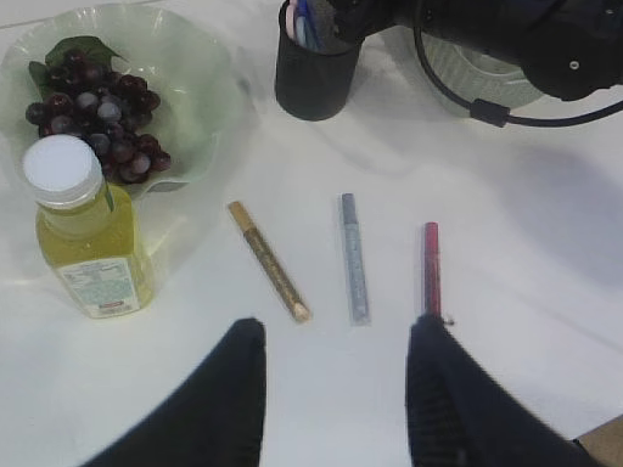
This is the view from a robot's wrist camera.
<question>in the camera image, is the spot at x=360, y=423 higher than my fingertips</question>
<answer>No.</answer>
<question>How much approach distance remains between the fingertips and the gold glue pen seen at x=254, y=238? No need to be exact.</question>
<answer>16 inches.</answer>
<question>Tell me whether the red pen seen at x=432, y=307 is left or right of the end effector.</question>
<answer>Right.</answer>
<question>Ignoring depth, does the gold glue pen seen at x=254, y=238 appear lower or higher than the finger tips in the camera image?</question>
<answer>Higher.</answer>
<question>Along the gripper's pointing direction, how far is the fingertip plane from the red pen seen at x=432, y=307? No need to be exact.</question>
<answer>14 inches.</answer>
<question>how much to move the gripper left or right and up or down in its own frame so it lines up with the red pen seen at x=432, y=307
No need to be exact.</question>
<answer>Right 4 inches and down 8 inches.</answer>
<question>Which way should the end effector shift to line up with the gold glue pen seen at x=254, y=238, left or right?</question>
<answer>Left.</answer>
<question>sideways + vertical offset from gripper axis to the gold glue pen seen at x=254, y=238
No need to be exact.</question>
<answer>Left 3 inches and down 6 inches.</answer>
